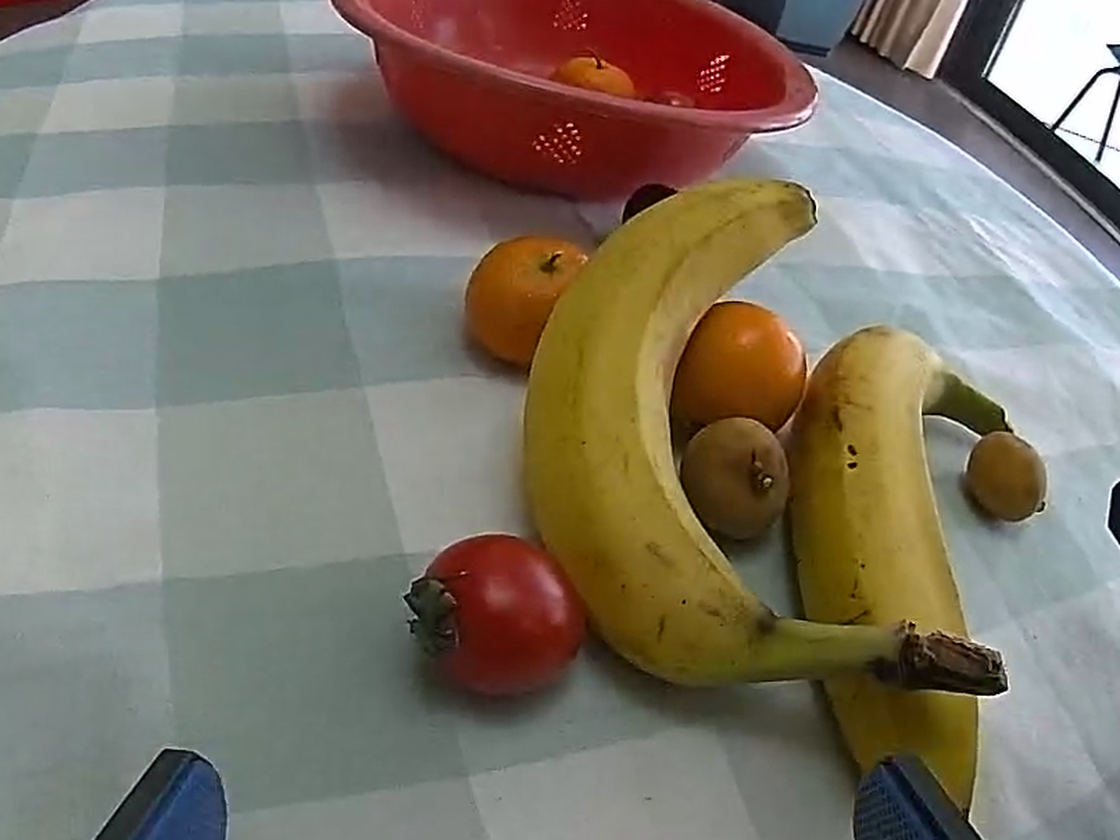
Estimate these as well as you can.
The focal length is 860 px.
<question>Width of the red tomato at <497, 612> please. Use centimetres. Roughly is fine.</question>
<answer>3 cm</answer>
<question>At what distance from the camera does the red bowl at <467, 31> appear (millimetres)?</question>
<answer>Depth: 361 mm.</answer>
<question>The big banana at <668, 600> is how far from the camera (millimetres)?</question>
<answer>175 mm or so.</answer>
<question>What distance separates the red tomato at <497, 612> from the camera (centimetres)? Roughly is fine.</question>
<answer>17 cm.</answer>
